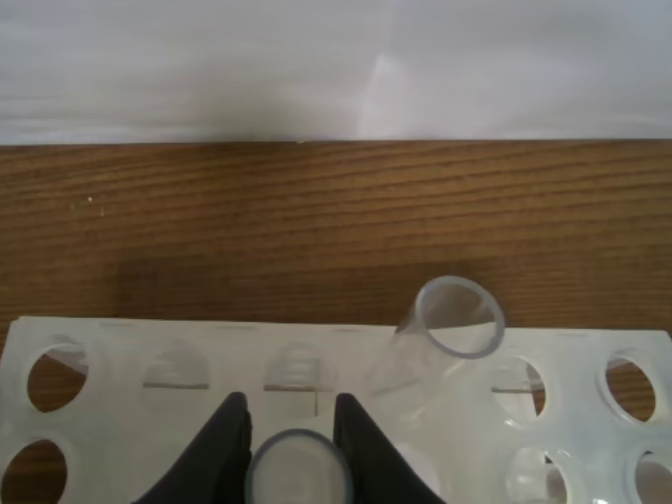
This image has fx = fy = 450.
Input: The spot at pixel (174,284) and the gripped tube @ (297,473): which of them is farther from the lens?
Output: the spot at pixel (174,284)
Input: Distance of the spot at pixel (80,87) from the lens? Roughly is fine.
Output: 21cm
Input: Can you tell me whether the spot at pixel (416,398) or the spot at pixel (380,116) is closer to the camera?
Output: the spot at pixel (416,398)
Input: What is the depth value of the spot at pixel (641,93)? Roughly is fine.
Output: 26cm
Input: Which one's nearer, the spot at pixel (168,172) or the spot at pixel (178,32)?
Output: the spot at pixel (178,32)
